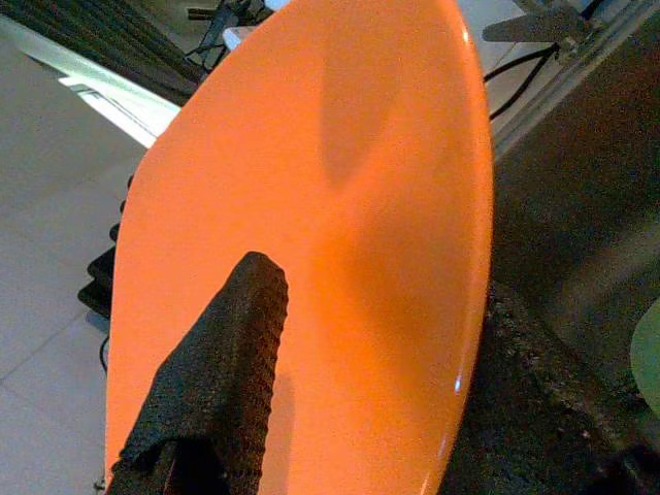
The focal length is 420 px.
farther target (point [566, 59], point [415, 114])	point [566, 59]
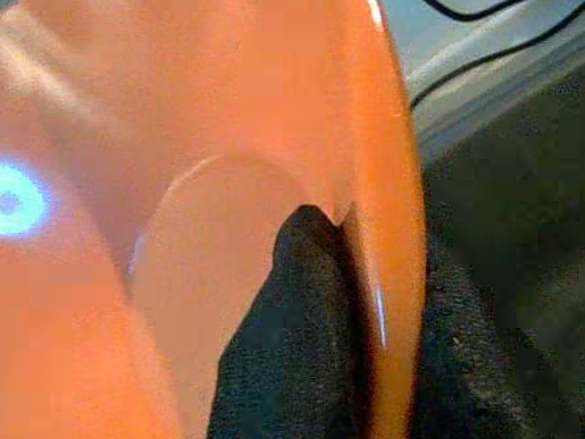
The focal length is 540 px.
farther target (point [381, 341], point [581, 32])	point [581, 32]
